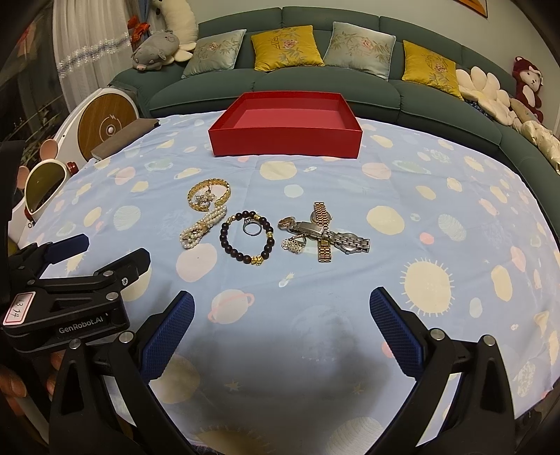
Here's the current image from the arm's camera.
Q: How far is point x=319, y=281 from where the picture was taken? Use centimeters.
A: 18.8
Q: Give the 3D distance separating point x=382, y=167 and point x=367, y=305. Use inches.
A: 8.9
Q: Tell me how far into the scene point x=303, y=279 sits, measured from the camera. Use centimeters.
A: 19.1
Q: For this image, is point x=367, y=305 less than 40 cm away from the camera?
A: yes
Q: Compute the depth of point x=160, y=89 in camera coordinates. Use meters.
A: 1.037
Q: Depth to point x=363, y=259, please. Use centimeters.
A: 20.0
